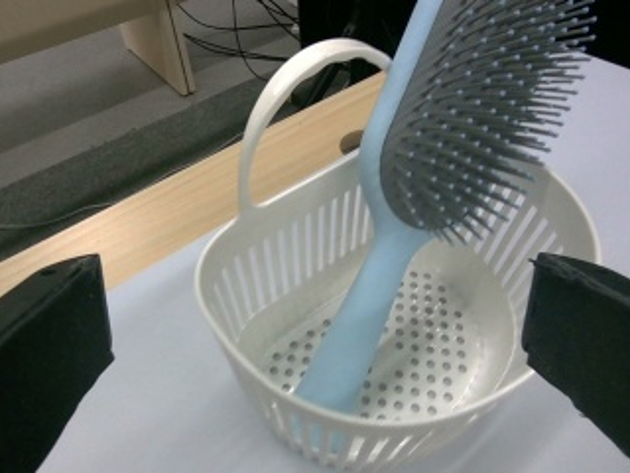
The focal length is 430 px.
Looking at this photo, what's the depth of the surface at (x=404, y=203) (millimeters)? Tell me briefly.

The surface at (x=404, y=203) has a depth from the camera of 182 mm.

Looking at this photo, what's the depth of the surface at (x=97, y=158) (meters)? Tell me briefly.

Along the camera's viewing axis, the surface at (x=97, y=158) is 1.415 m out.

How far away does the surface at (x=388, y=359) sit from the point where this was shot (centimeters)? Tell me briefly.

In this image, the depth of the surface at (x=388, y=359) is roughly 24.5 cm.

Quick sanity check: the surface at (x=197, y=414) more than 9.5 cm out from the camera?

Yes

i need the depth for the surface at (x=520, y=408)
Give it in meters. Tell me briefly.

The distance between the lens and the surface at (x=520, y=408) is 0.233 m.

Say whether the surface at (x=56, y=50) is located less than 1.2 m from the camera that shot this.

No

